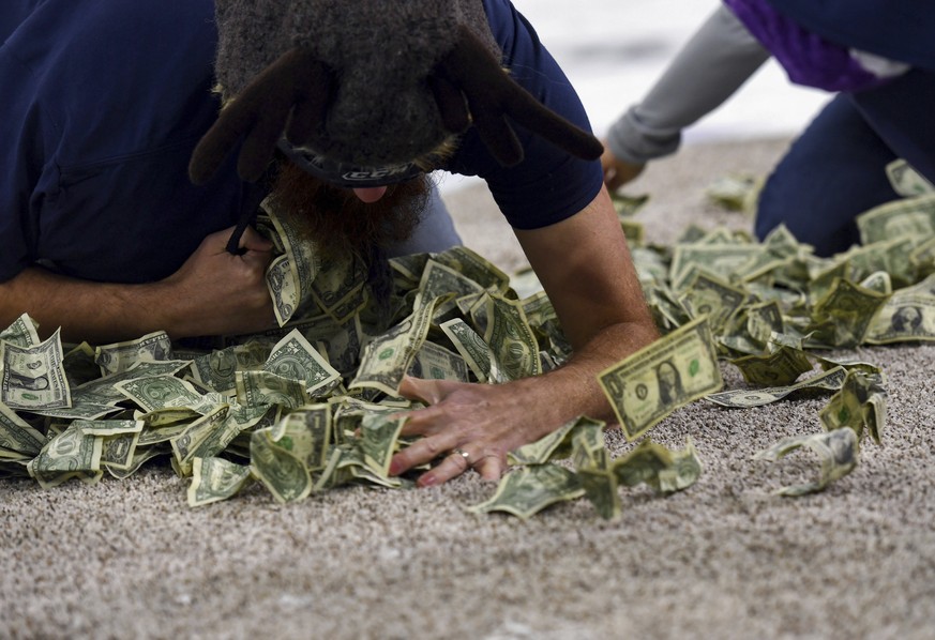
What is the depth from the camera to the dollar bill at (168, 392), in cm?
511.1
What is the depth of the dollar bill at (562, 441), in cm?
496.0
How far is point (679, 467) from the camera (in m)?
4.886
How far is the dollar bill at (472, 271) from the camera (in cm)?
533.4
